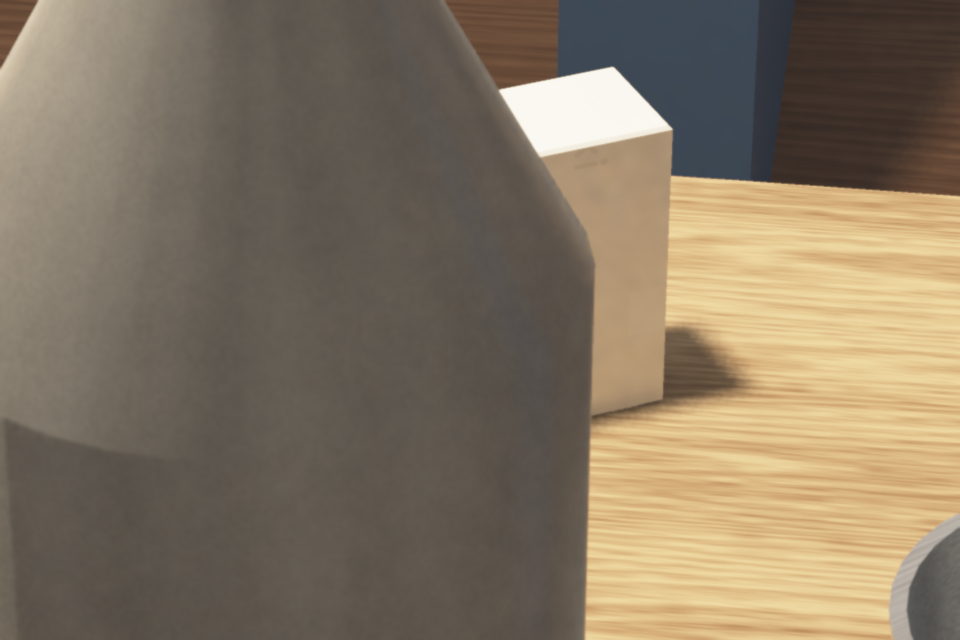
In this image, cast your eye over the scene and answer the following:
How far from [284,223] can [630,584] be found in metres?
0.389

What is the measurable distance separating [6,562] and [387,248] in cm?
6.3

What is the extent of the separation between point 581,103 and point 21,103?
404 millimetres

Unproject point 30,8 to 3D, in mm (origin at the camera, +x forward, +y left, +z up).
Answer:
(2420, 264, 183)

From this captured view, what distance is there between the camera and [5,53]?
2.372 meters

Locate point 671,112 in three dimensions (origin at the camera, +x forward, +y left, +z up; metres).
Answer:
(1.973, -0.092, 0.099)

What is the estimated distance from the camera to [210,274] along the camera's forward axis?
480 millimetres

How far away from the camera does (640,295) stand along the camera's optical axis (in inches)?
35.47

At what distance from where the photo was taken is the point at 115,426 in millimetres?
483

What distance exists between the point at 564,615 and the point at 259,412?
0.212ft

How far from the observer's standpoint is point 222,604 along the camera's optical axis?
49.3cm

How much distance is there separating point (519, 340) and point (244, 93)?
1.84 inches

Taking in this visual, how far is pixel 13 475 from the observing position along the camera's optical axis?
49.4cm

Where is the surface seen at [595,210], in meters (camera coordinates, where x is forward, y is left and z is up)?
(0.884, -0.025, 0.024)

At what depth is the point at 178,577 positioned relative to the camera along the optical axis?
491 millimetres

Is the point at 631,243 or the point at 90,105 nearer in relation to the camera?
the point at 90,105

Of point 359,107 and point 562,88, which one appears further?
point 562,88

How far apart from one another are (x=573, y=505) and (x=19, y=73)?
89 millimetres

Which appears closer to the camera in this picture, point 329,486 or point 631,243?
point 329,486

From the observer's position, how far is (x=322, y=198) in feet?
1.580

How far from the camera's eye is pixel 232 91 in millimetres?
479
